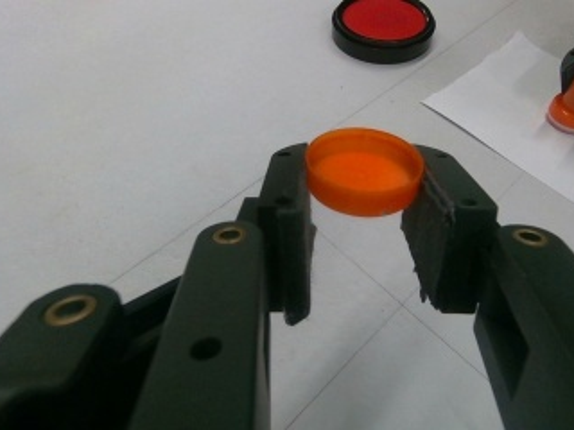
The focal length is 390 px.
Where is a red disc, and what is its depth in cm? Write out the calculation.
Location: (382, 20)
Edges: (343, 20), (426, 20)
Apparent span = 426 - 343 = 83 px
Actual span ≈ 5.5 cm
Depth = focal length · actual span / apparent span = 390 · 5.5 / 83 = 25.8 cm
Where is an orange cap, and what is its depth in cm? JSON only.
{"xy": [567, 117], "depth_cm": 21.2}
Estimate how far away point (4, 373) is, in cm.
4.9
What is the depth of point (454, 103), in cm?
23.1
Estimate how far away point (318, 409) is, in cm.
13.7
